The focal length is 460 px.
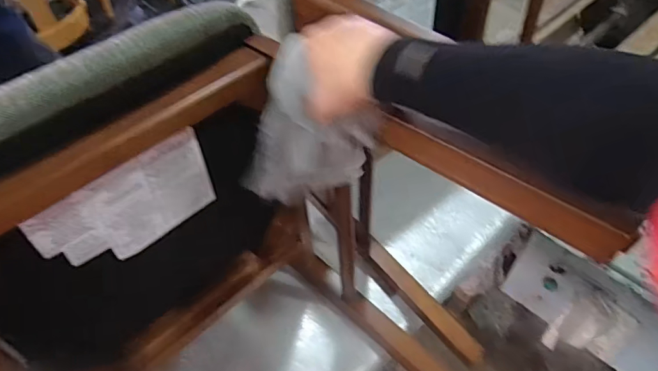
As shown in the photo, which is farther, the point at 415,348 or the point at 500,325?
the point at 500,325

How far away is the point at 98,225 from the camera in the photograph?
508 millimetres

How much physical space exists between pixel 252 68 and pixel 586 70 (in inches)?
12.74

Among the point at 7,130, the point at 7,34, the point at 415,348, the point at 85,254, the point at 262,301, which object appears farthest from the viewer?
the point at 7,34

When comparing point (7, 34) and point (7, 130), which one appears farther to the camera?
point (7, 34)

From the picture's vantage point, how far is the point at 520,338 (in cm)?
154.2

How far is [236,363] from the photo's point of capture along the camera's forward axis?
2.553ft

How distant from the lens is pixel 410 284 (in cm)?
80.9

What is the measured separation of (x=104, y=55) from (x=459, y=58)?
320 millimetres

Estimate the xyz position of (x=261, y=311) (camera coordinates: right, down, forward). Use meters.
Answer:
(-0.123, 0.230, 0.847)

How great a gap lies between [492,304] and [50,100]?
1.510 meters

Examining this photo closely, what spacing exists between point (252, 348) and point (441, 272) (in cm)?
37.2

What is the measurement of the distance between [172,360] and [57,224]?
1.114 feet

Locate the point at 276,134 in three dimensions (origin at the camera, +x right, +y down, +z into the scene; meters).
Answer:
(-0.056, -0.055, 0.498)

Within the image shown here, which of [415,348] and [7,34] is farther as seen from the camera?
[7,34]

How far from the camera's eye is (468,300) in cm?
143.9

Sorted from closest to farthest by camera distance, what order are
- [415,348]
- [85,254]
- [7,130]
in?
[7,130] < [85,254] < [415,348]

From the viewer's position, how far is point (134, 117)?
449 millimetres

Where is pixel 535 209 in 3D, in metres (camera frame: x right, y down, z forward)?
(0.163, 0.019, 0.365)

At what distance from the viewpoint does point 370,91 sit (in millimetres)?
377

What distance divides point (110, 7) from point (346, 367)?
2.366 meters

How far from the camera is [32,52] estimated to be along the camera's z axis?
1.143 m

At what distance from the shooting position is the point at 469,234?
941 millimetres
